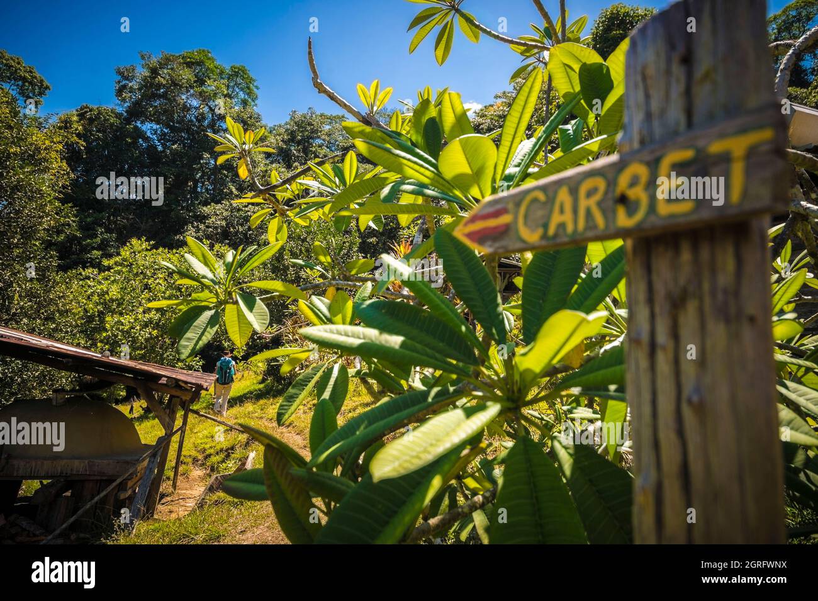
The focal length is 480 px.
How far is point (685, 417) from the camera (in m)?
0.65
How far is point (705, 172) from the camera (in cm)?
62.2
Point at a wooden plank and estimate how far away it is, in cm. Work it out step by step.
Position in the image: (641, 186)
Edge pixels: (457, 235), (784, 155)
Apparent span = √((784 - 457)² + (235 - 155)²) = 337 px
True span ≈ 45.0 cm
Distance from the camera = focal length × true span / apparent span = 480 × 45.0 / 337 = 64.1 cm
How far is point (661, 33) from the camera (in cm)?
67.2
